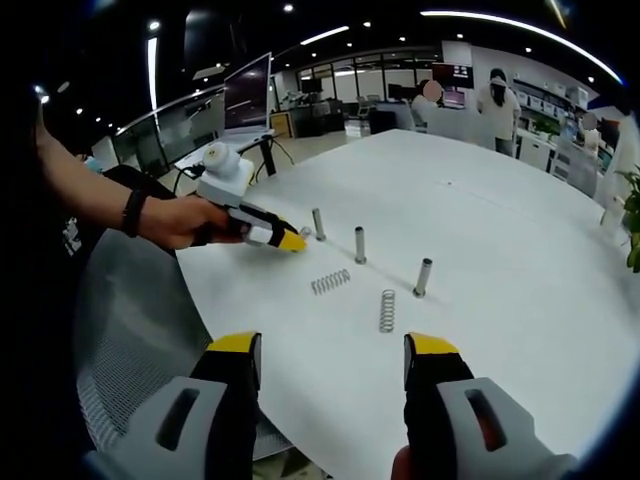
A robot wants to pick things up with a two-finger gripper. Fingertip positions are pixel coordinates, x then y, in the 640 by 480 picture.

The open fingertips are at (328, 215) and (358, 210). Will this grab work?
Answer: No

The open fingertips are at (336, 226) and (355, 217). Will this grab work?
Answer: No

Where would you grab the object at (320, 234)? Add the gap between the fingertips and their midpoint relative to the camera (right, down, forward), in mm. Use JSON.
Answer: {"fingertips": [[302, 229], [334, 222]], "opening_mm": 53, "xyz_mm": [-15, -30, 342]}

